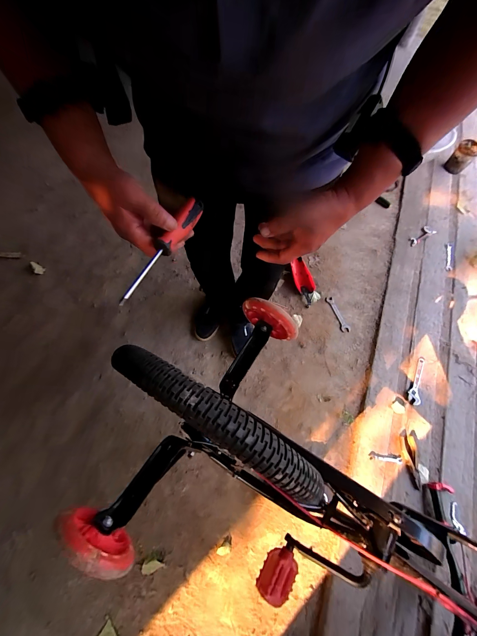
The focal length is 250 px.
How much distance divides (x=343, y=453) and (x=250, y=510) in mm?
379

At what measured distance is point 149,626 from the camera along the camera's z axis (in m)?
0.748

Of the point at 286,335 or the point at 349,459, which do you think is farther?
the point at 349,459

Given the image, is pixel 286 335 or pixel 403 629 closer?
pixel 286 335

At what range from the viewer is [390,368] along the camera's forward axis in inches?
40.56

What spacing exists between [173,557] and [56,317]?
3.387 ft

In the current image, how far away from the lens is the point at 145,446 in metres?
0.899

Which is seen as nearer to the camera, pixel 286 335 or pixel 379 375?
pixel 286 335

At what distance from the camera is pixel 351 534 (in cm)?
44.5

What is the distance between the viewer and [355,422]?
957mm

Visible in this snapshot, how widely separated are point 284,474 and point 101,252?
130.7 centimetres

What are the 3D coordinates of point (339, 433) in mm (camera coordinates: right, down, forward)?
(378, 430, 946)

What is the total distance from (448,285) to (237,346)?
105.3cm

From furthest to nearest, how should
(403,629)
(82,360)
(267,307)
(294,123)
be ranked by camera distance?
(82,360) > (403,629) > (267,307) > (294,123)

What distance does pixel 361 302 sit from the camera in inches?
46.14

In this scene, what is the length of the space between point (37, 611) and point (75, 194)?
5.538ft

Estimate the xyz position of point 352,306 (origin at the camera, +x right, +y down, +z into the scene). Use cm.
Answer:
(52.7, -5.3, 116.9)

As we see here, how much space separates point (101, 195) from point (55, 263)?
1191mm

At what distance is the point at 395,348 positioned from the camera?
3.500 feet

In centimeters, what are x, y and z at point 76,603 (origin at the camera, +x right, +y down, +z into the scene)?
(-48.2, 85.0, 75.3)

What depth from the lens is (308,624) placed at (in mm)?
742

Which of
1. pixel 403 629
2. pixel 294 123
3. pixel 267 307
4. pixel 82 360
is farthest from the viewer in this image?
pixel 82 360

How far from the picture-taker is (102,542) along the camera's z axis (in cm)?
31.2
